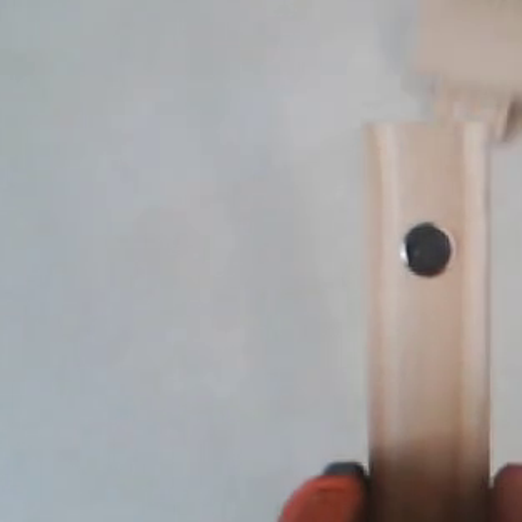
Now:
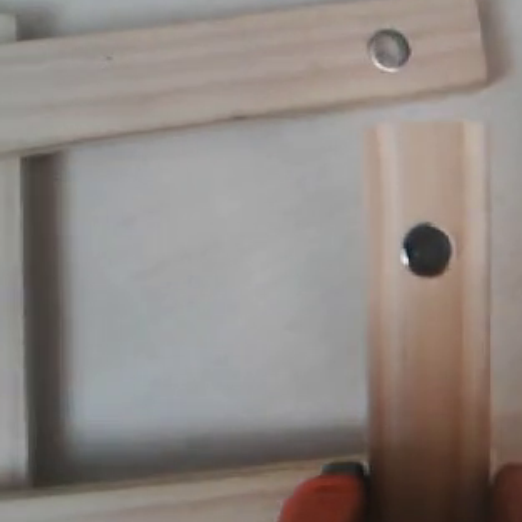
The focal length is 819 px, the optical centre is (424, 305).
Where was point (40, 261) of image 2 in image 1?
out of view
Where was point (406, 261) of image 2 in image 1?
moved
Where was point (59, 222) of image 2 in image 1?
out of view
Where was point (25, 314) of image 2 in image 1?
out of view
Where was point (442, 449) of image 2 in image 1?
moved
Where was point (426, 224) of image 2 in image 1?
moved
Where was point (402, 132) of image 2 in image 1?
moved
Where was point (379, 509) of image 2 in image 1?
on the gripper
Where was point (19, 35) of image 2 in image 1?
out of view
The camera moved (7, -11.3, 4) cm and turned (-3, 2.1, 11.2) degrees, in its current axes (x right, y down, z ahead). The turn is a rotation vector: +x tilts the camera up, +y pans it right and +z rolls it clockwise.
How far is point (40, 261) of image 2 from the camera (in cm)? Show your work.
Match in image 1: out of view, so can't triangulate
Estimated depth: about 14.9 cm
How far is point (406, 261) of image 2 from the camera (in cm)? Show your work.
Match in image 1: it moved, so can't triangulate
Estimated depth: about 10.4 cm
